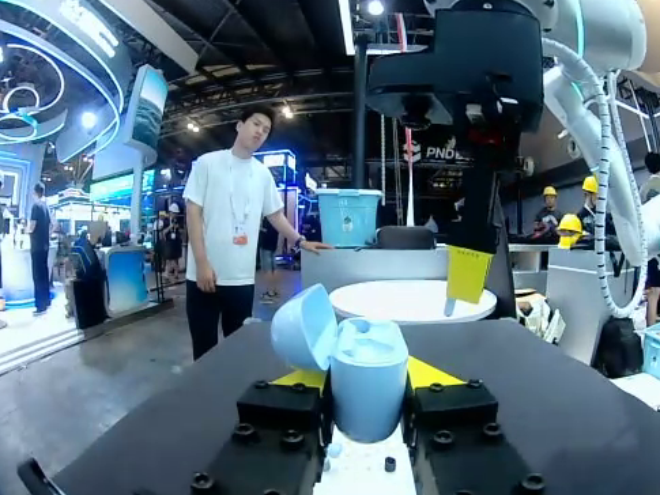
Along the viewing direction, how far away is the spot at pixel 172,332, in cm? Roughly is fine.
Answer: 234 centimetres
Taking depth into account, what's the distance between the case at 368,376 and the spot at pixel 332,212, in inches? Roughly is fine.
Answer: 56 inches
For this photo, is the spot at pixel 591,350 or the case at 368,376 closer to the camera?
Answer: the case at 368,376
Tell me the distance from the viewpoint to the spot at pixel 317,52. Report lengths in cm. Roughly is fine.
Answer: 441 centimetres
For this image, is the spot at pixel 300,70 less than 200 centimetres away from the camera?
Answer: no
